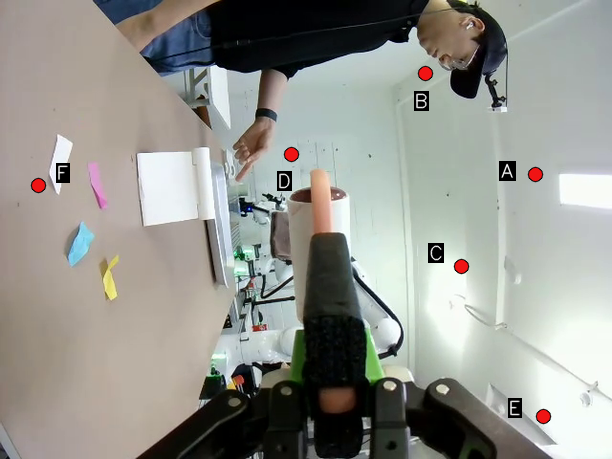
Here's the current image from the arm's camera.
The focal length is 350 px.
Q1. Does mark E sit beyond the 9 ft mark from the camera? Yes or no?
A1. no

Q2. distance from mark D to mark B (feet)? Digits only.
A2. 5.8

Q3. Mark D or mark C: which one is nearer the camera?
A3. mark C

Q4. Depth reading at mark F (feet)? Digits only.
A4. 0.7

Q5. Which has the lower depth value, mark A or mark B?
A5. mark A

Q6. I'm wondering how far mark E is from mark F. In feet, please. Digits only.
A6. 8.9

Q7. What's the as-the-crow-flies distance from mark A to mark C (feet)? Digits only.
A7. 4.1

